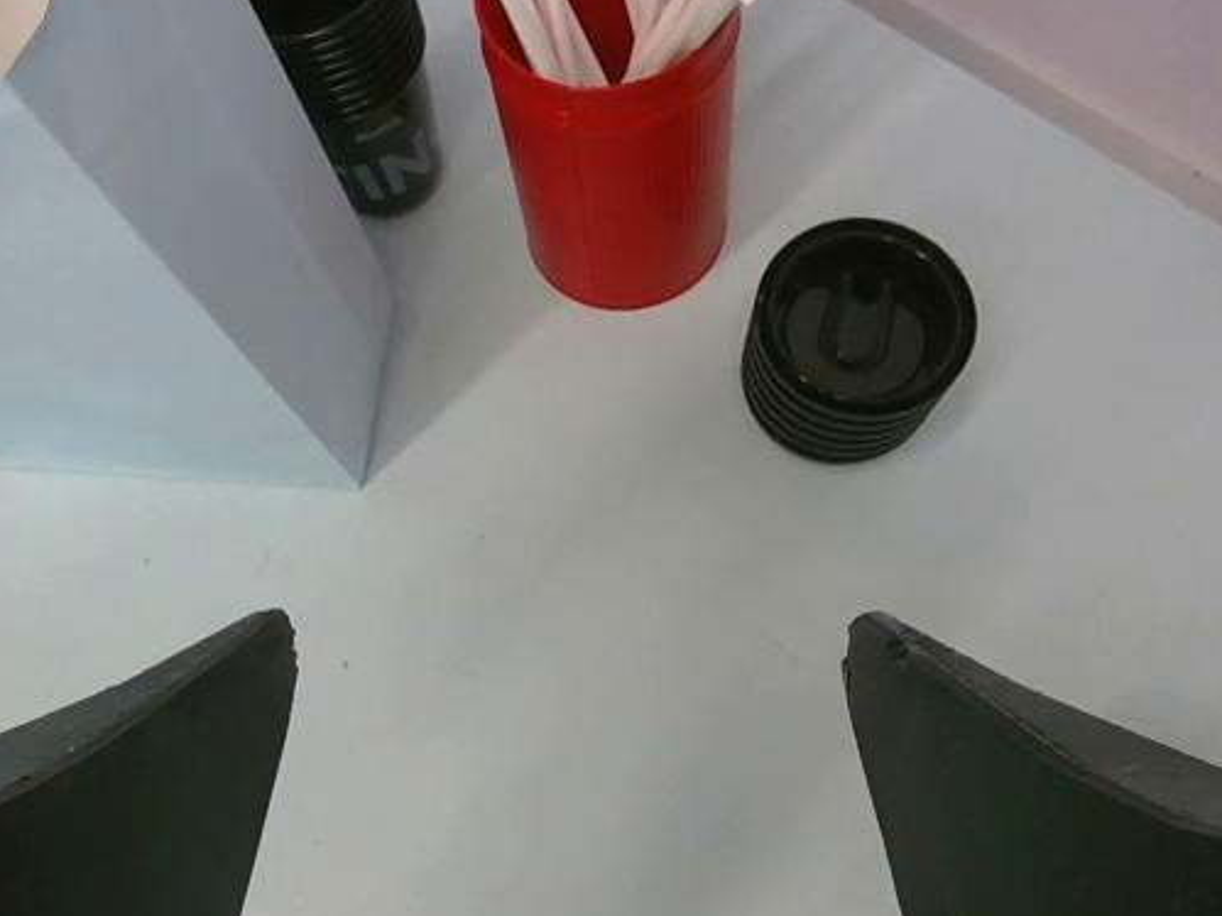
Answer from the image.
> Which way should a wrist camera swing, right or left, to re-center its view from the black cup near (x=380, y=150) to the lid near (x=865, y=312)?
Right
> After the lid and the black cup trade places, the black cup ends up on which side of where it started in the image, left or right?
Right
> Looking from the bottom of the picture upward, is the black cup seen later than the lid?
Yes
